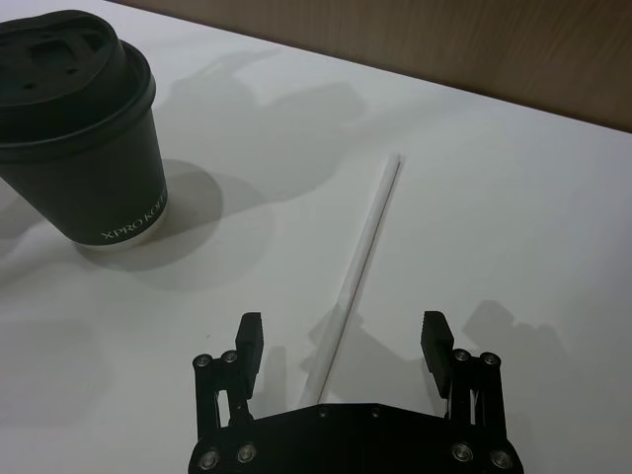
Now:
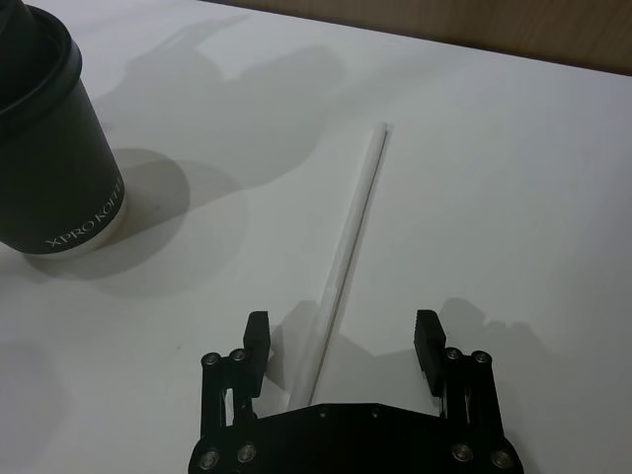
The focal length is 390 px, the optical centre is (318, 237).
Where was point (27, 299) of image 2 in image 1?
[76, 284]
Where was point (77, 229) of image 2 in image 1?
[128, 225]
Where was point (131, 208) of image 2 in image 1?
[171, 212]
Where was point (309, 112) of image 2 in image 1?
[332, 140]
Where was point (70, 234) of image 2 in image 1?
[122, 229]
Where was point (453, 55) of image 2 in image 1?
[463, 99]
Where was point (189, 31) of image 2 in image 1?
[227, 60]
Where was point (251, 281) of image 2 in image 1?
[274, 284]
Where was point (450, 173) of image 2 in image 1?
[455, 203]
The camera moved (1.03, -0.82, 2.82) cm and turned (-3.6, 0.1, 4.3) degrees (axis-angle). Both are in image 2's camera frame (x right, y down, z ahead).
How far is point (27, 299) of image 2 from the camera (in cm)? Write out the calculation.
Match in image 1: (76, 284)
Lens distortion: small
With the camera's turn undone = (76, 284) rotated by (3.6, -0.1, -4.3) degrees = (80, 277)
Parallax in x = 80 - 27 = 53 px
Pixels from centre = 80 - 318 = -238 px
Depth = (focal length · move right - pixels from centre · move ahead) / parallax = (390 · 1.03 - (-238) · 2.82) / 53 = (401.7 - (-671.16)) / 53 = 1072.86 / 53 = 20.2 cm
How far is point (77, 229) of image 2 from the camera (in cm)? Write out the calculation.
Match in image 1: (128, 225)
Lens distortion: small
With the camera's turn undone = (128, 225) rotated by (3.6, -0.1, -4.3) degrees = (125, 215)
Parallax in x = 125 - 77 = 48 px
Pixels from centre = 125 - 318 = -193 px
Depth = (focal length · move right - pixels from centre · move ahead) / parallax = (390 · 1.03 - (-193) · 2.82) / 48 = (401.7 - (-544.26)) / 48 = 945.96 / 48 = 19.7 cm
